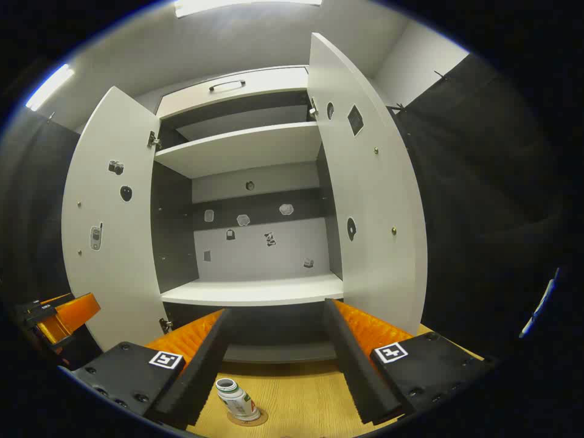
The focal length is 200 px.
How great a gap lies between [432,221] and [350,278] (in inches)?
34.55

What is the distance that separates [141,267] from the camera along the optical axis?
1.171 ft

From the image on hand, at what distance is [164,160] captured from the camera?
0.476 m

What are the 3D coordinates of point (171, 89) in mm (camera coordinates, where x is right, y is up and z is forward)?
(-406, 534, 443)

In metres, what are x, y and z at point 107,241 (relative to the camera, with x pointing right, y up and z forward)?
(-0.364, -0.050, 0.255)

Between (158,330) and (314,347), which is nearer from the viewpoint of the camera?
(158,330)

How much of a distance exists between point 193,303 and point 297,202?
57.7cm

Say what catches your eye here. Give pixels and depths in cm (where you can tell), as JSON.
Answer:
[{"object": "round coaster", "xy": [258, 420]}, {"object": "uncapped bottle", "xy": [237, 399]}, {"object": "cabinet", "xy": [252, 292], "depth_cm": 52.4}]

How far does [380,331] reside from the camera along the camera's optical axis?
0.089 meters

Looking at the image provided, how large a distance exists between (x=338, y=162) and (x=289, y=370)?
2.481 ft

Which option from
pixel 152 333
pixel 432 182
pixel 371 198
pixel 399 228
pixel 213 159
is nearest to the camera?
pixel 399 228

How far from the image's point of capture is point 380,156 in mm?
206

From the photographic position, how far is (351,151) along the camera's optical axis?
296mm

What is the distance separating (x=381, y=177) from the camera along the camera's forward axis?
21.6 cm

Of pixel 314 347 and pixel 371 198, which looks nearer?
pixel 371 198

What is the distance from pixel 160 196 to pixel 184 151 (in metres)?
0.171

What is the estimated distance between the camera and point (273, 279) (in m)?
0.702

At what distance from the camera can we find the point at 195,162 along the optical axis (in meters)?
0.550
